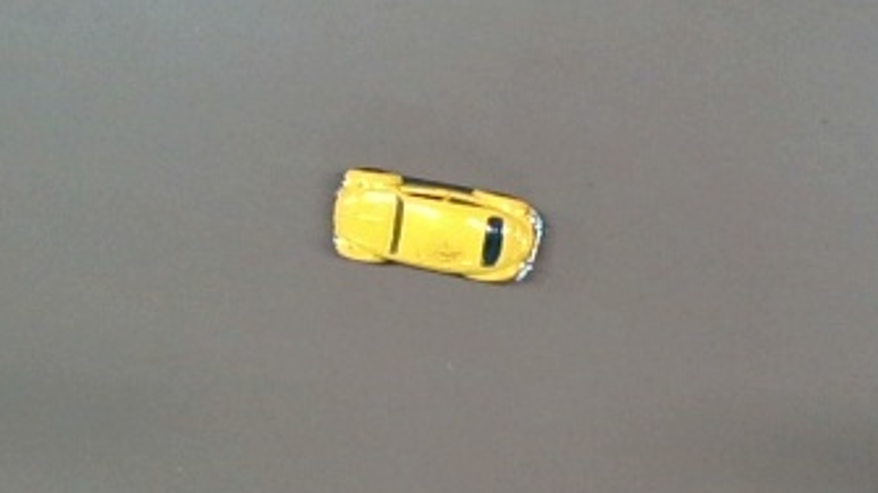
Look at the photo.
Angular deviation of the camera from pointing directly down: 10°
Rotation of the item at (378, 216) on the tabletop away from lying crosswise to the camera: 10°
